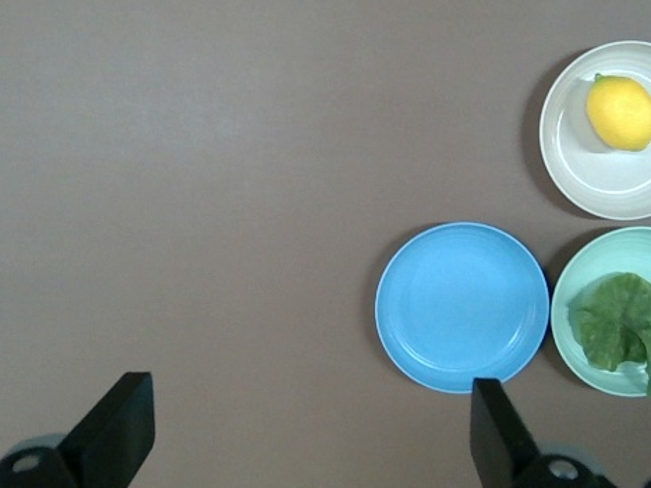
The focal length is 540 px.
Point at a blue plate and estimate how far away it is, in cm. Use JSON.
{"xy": [462, 292], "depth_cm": 63.4}
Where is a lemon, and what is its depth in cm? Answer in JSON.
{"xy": [623, 113], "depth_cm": 57.1}
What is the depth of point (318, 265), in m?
0.634
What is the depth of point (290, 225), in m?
0.630
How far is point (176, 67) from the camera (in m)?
0.616
